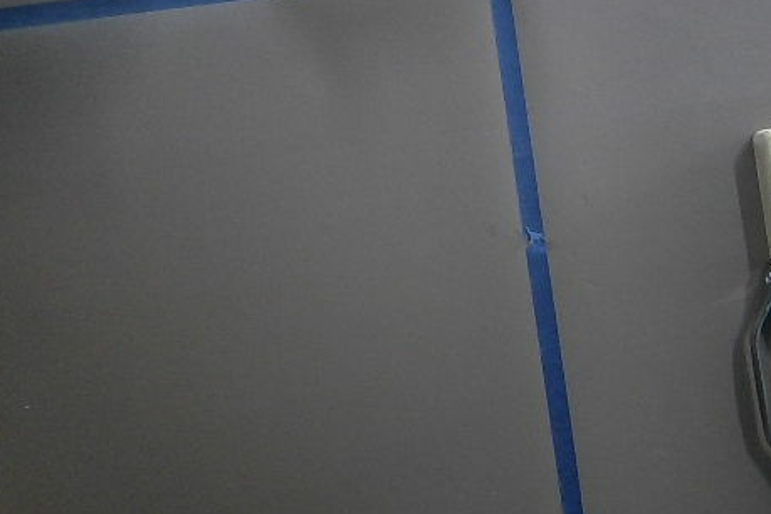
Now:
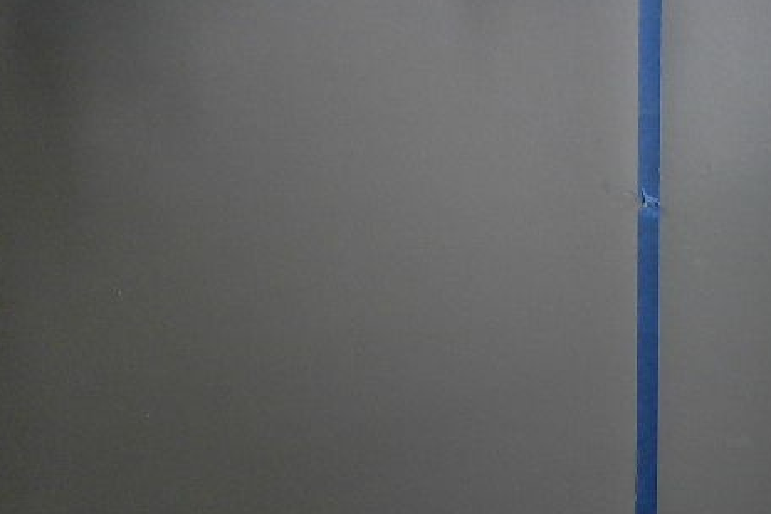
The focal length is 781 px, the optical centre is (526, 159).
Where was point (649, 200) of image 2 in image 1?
[534, 237]
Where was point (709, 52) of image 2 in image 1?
[570, 90]
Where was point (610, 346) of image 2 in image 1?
[518, 382]
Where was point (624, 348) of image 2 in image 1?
[531, 381]
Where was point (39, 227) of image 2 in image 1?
out of view
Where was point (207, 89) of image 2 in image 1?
[91, 193]
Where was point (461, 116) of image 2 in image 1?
[343, 184]
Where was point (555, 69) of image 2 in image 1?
[427, 126]
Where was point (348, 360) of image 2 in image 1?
[266, 436]
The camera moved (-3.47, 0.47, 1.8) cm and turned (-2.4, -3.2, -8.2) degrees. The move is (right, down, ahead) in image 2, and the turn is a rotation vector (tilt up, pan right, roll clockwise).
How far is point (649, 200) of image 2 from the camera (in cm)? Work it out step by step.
Match in image 1: (534, 237)
Lens distortion: small
With the camera's turn undone = (534, 237) rotated by (2.4, 3.2, 8.2) degrees = (569, 208)
Shift in x = 569 - 649 = -80 px
Pixels from centre = 569 - 526 = 43 px
Depth = (focal length * move right - pixels from centre * move ahead) / shift = (781 * (-3.47) - 43 * 1.8) / (-80) = (-2710.07 - 77.4) / (-80) = -2787.47 / (-80) = 34.8 cm
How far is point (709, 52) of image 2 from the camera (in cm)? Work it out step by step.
Match in image 1: (570, 90)
Lens distortion: small
With the camera's turn undone = (570, 90) rotated by (2.4, 3.2, 8.2) degrees = (626, 67)
Shift in x = 626 - 709 = -83 px
Pixels from centre = 626 - 526 = 100 px
Depth = (focal length * move right - pixels from centre * move ahead) / shift = (781 * (-3.47) - 100 * 1.8) / (-83) = (-2710.07 - 180) / (-83) = -2890.07 / (-83) = 34.8 cm
